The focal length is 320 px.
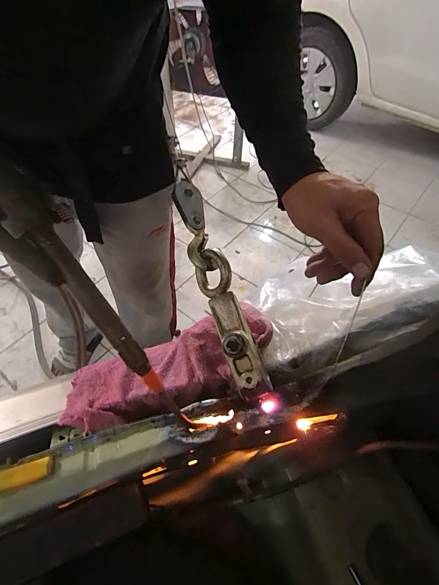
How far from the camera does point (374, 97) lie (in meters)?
1.898

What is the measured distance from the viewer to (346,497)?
1.633ft

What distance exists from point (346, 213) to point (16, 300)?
4.881 feet

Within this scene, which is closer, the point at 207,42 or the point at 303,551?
the point at 303,551

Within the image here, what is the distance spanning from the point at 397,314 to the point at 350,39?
6.847 ft

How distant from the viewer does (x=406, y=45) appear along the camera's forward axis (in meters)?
1.663

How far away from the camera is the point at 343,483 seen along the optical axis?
509 mm

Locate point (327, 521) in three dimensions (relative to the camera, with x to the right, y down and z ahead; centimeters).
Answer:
(16.4, 34.9, 48.3)

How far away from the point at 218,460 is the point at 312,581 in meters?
0.213

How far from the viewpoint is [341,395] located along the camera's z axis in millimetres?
435

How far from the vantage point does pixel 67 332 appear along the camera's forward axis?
1.083 m

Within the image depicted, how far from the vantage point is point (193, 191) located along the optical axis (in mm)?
478

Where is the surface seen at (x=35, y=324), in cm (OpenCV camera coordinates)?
(-74.9, 12.9, 128.7)

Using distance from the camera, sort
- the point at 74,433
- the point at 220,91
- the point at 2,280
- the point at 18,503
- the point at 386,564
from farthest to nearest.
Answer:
the point at 220,91
the point at 2,280
the point at 386,564
the point at 74,433
the point at 18,503

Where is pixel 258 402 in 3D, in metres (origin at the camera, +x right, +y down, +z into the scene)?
(0.049, 0.140, 0.402)

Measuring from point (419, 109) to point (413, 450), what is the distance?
1.985 m

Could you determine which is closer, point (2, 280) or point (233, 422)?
point (233, 422)

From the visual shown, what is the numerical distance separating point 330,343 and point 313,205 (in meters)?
0.187

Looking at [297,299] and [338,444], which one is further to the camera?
[338,444]

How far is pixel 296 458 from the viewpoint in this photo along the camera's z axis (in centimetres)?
53.1

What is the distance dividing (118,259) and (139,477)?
15.61 inches

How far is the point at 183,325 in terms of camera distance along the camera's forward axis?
1338 mm

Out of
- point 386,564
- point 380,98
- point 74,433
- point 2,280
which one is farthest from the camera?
point 380,98
